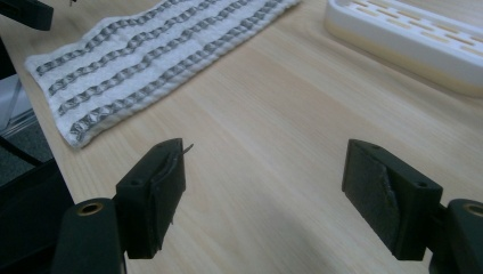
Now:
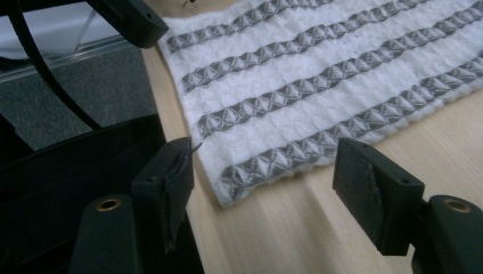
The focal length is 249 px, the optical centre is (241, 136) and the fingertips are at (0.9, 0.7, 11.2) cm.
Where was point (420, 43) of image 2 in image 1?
[204, 27]
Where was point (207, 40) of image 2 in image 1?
[65, 62]
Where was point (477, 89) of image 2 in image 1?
[239, 44]
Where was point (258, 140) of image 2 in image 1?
[94, 106]
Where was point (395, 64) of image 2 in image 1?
[188, 42]
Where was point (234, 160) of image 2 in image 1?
[76, 119]
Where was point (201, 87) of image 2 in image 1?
[60, 90]
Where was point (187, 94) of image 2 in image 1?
[51, 97]
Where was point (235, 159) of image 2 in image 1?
[78, 119]
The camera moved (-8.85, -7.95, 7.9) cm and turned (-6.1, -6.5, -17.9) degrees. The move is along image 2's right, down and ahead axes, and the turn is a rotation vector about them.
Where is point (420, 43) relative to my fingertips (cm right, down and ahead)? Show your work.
Match in image 1: (204, 27)
Lens distortion: small
Corrected for the turn = (204, 27) rotated by (6.1, 6.5, 17.9) degrees = (272, -8)
Parallax in x = 272 − 420 = -148 px
Pixels from centre = 272 − 241 = 31 px
Depth = (focal length × move right − pixels from centre × move ahead) / parallax = (249 × (-8.85) − 31 × 7.9) / (-148) = (-2203.65 − 244.9) / (-148) = -2448.55 / (-148) = 16.5 cm
Right of the camera ≈ 12.1 cm
Down from the camera ≈ -6.2 cm
Offset = (right, down, depth) − fingertips = (12.1, -6.2, 16.5) − (0.9, 0.7, 11.2) = (11.2, -6.9, 5.3) cm
Would the fingertips close on that exact spot? no
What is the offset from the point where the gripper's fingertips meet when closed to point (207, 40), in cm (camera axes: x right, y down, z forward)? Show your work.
Match in image 1: (65, 62)
Lens distortion: small
Corrected for the turn = (65, 62) rotated by (6.1, 6.5, 17.9) degrees = (131, -8)
Parallax in x = 131 − 207 = -76 px
Pixels from centre = 131 − 241 = -110 px
Depth = (focal length × move right − pixels from centre × move ahead) / parallax = (249 × (-8.85) − (-110) × 7.9) / (-76) = (-2203.65 − (-869)) / (-76) = -1334.65 / (-76) = 17.6 cm
Right of the camera = (x − centre x) × depth / focal length = (207 − 241) × 17.6 / 249 = -2.4 cm
Down from the camera = (y − centre y) × depth / focal length = (40 − 136) × 17.6 / 249 = -6.8 cm
Offset = (right, down, depth) − fingertips = (-2.4, -6.8, 17.6) − (0.9, 0.7, 11.2) = (-3.3, -7.5, 6.4) cm
Would the fingertips close on that exact spot? no
